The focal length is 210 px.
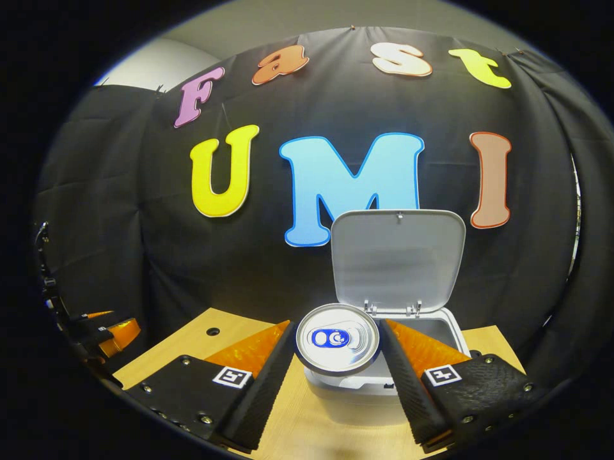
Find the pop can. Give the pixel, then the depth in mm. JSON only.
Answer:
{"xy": [337, 337], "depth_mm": 110}

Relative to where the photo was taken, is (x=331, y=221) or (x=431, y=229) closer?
(x=431, y=229)

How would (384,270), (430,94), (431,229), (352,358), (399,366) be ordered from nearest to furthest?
1. (399,366)
2. (352,358)
3. (431,229)
4. (384,270)
5. (430,94)

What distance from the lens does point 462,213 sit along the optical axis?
1.303 ft

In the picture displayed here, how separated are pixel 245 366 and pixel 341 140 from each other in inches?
19.83

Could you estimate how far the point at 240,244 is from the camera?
0.60 meters

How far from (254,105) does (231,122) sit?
0.09m

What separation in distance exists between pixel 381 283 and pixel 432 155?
36.2 cm

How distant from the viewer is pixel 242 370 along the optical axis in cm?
7.1

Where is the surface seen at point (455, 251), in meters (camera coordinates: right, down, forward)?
(0.202, 0.033, 0.227)

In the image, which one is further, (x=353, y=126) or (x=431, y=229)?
(x=353, y=126)

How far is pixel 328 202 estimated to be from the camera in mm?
473

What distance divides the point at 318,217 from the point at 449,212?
0.31 metres

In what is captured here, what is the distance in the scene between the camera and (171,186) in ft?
2.22

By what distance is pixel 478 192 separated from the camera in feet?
1.22

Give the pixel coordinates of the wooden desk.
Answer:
[334,435]

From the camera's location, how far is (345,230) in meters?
0.28

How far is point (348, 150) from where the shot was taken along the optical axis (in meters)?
0.45

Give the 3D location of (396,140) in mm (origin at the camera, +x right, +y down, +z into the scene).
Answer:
(199, -240, 402)
